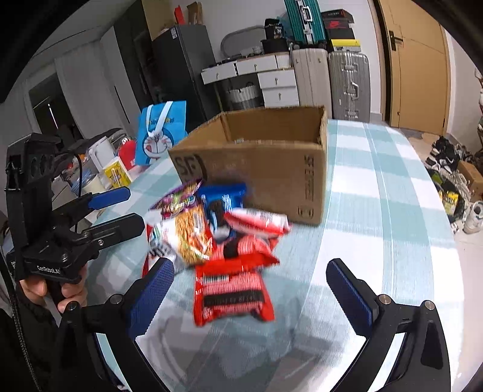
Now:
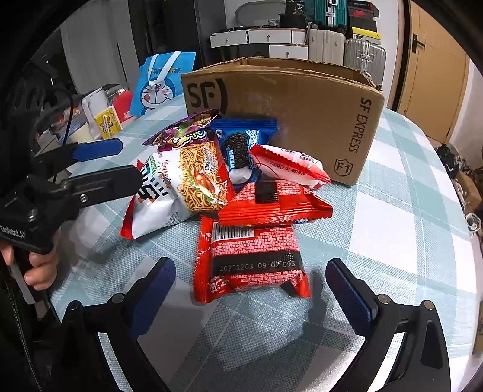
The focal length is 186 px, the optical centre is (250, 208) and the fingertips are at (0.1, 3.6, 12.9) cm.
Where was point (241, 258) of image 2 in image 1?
[220, 296]
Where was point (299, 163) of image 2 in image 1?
[258, 223]
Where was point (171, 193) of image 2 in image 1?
[172, 252]
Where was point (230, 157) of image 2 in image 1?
[213, 218]
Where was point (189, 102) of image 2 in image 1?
[179, 171]
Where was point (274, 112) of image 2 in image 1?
[242, 176]
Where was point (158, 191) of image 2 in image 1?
[164, 251]
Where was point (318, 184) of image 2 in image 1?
[276, 236]
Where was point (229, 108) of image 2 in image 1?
[209, 175]
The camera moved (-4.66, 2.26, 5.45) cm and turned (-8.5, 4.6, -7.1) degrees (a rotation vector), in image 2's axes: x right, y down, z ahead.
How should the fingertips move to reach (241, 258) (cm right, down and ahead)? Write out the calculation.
Same point in image 1: (220, 296)
Lens distortion: too large to triangulate
Depth by eye ~ 12.0 cm
Right of the camera = (x - centre x) * depth / focal length = (241 - 250) * 12.0 / 186 = -0.6 cm
Down from the camera = (y - centre y) * depth / focal length = (258 - 208) * 12.0 / 186 = 3.2 cm
From the fingertips = (right, down, depth) - fingertips = (-0.6, 3.2, 12.0) - (0.1, 3.6, 12.9) = (-0.7, -0.4, -0.9) cm
Is that point where the fingertips would close? yes
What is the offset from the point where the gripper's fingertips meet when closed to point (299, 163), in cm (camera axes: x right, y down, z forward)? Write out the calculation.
Same point in image 1: (258, 223)
Lens distortion: small
Corrected for the turn = (258, 223) rotated by (8.5, -4.6, 7.1) degrees = (243, 195)
Parallax in x = 243 - 299 = -56 px
Pixels from centre = 243 - 250 = -7 px
Depth = (focal length * move right - pixels from centre * move ahead) / parallax = (186 * (-4.66) - (-7) * 5.45) / (-56) = (-866.76 - (-38.15)) / (-56) = -828.61 / (-56) = 14.8 cm
Right of the camera ~ 4.0 cm
Down from the camera ~ -3.8 cm
From the fingertips = (right, down, depth) - fingertips = (4.0, -3.8, 14.8) - (0.1, 3.6, 12.9) = (3.9, -7.4, 1.9) cm
Is that point where the fingertips would close? no
